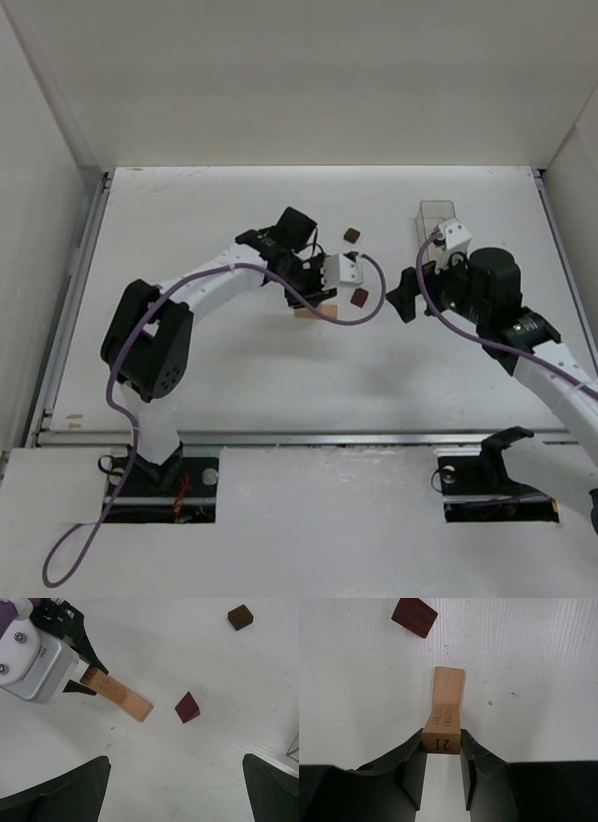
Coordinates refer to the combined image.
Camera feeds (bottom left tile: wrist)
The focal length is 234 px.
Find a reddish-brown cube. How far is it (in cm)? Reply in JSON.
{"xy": [188, 707], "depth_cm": 33.1}
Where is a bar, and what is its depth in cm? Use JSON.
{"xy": [124, 698], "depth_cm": 34.5}
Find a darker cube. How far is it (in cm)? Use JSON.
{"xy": [240, 617], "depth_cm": 36.1}
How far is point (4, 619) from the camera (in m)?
0.140
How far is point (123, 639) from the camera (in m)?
0.397
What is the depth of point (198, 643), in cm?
37.3
